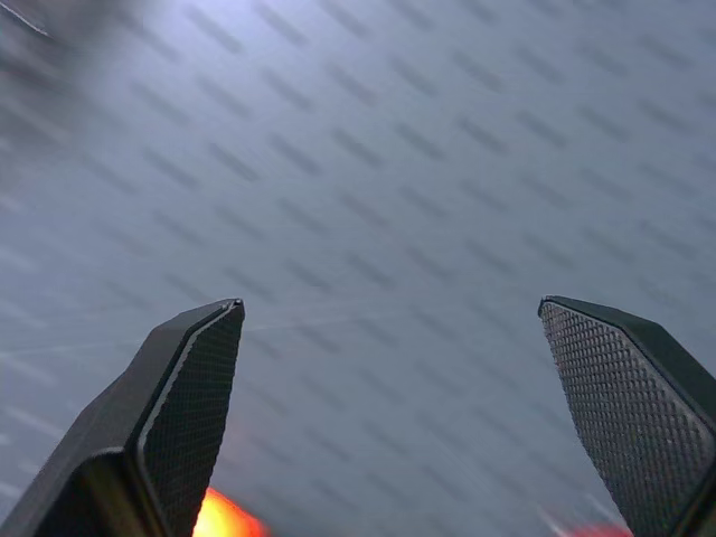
Can you tell how far pixel (189, 411) is from the camera, in cm?
=> 7 cm
From the camera, how far is pixel (586, 430), in cm?
=> 9 cm
How far away does pixel (273, 28) sit from the point where this was shot, in cm?
=> 18 cm
how far away is pixel (103, 337) from the camera in this shot
(Unit: cm)
=> 19 cm
depth of pixel (470, 128)
(Unit: cm)
=> 18 cm
Checking: how far is pixel (476, 481) from pixel (103, 337), in cm?
=> 18 cm
Tell me the distance between the camera and pixel (638, 76). (Unit: cm)
=> 18 cm
Is it more than 40 cm from the camera to pixel (476, 481)? (Y/N)
=> N
